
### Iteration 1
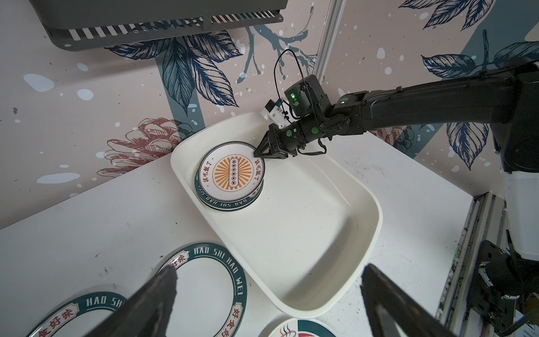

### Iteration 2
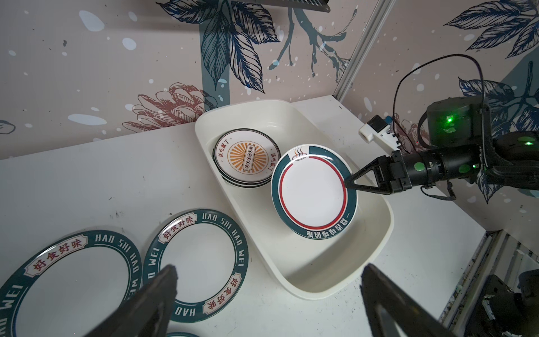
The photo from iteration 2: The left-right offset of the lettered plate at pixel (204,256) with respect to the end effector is 12 centimetres to the left.
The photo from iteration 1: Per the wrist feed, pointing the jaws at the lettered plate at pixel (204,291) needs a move down.
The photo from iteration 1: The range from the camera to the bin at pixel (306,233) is 46 centimetres.
